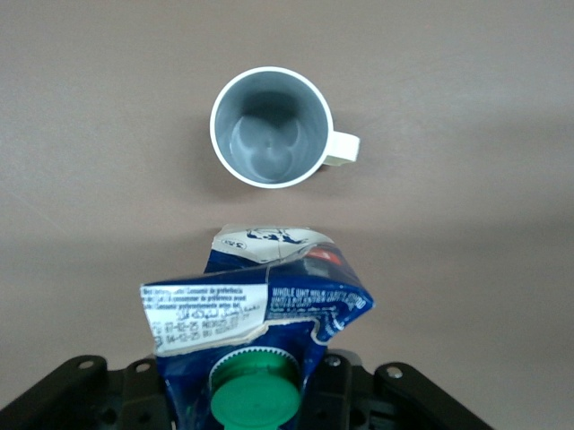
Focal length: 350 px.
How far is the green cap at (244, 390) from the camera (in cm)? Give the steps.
Physical size ≈ 2.7 cm
Edges: (213, 390), (298, 390)
Size in pixels = 298 - 213 = 85 px
Depth = focal length · physical size / size in pixels = 350 · 2.7 / 85 = 11.1 cm
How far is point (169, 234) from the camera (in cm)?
32.7
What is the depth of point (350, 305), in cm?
11.2
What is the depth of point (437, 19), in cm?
31.9
